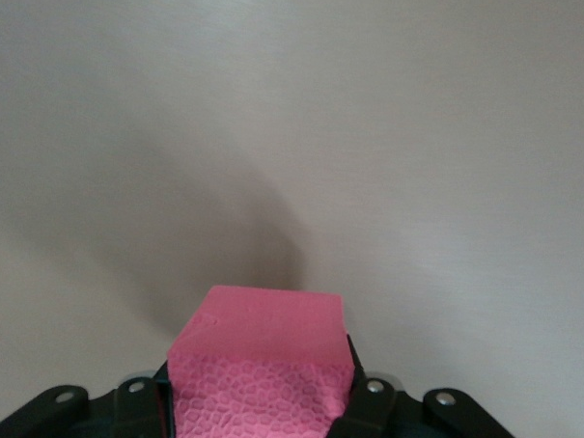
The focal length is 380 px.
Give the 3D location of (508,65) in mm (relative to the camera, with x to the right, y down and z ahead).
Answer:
(105, -75, 182)

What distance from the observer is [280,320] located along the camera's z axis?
0.135 meters

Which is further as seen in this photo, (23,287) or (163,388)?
(23,287)

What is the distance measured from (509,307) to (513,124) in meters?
0.098

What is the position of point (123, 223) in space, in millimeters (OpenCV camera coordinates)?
(-89, 2, 195)

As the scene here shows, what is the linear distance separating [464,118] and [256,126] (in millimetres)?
104

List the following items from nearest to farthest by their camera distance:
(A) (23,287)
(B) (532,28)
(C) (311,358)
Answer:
(C) (311,358) → (B) (532,28) → (A) (23,287)

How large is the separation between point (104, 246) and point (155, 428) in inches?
5.26

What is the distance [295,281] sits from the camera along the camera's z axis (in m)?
0.201

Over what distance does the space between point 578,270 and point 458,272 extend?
0.215 feet

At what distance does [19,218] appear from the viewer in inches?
7.67

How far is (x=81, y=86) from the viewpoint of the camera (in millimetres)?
184

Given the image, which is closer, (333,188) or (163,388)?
(163,388)

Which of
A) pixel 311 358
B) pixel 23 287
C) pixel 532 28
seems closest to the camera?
pixel 311 358

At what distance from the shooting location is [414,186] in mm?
193

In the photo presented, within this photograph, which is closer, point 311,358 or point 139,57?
point 311,358

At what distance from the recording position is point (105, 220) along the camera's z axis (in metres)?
0.195

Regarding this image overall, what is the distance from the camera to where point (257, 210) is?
0.195 metres

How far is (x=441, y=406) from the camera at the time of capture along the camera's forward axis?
102 mm

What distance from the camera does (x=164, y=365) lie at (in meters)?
0.128

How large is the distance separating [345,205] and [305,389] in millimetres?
103

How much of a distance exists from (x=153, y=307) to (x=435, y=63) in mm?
192

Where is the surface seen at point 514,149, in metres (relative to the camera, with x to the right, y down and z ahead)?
(0.113, -0.036, 0.189)
